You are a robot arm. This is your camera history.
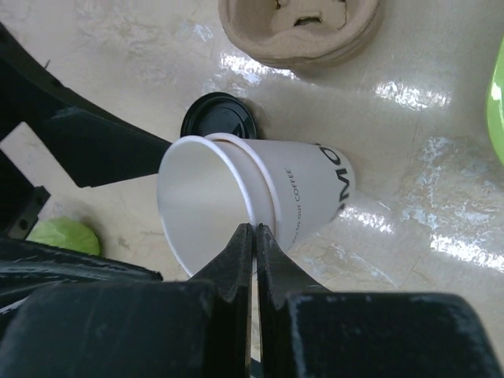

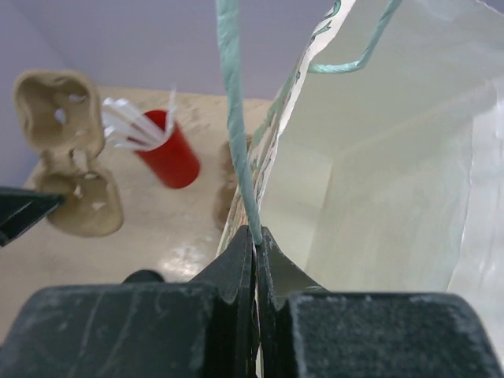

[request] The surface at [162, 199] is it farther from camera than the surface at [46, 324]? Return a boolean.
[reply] True
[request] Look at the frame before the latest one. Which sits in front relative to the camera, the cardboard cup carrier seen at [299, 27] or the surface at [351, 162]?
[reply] The cardboard cup carrier seen at [299, 27], it seems.
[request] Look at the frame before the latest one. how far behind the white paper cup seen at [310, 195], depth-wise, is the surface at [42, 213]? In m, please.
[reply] It's 0.306 m deeper.
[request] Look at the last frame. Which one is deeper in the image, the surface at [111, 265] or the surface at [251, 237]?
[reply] Looks like the surface at [111, 265].
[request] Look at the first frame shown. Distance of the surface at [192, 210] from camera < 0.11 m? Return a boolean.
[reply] False
